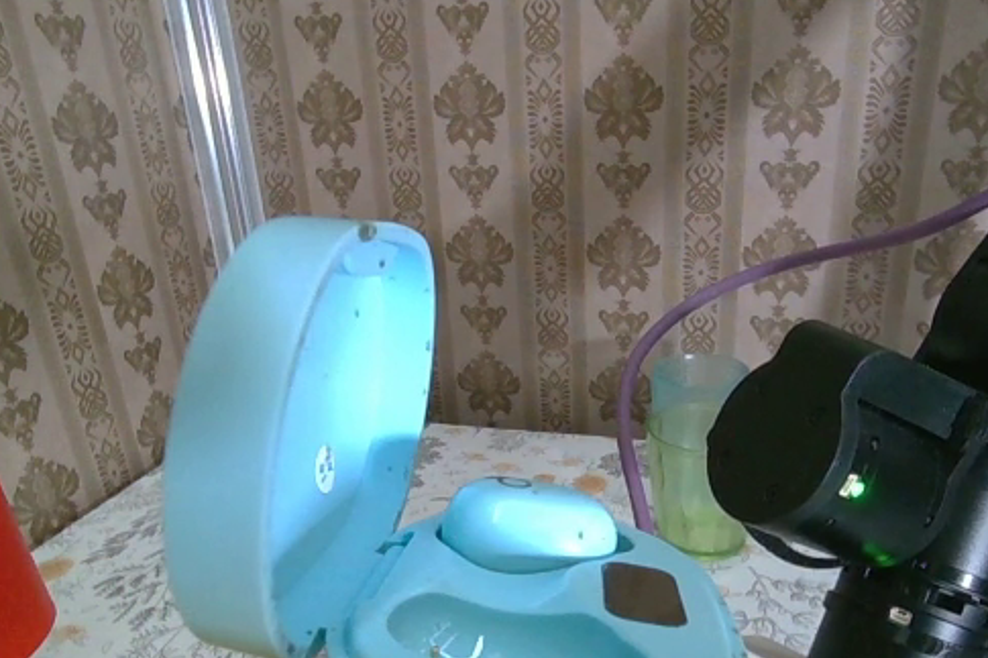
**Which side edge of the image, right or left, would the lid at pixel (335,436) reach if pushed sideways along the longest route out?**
right

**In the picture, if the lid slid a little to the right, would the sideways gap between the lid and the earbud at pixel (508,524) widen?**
no

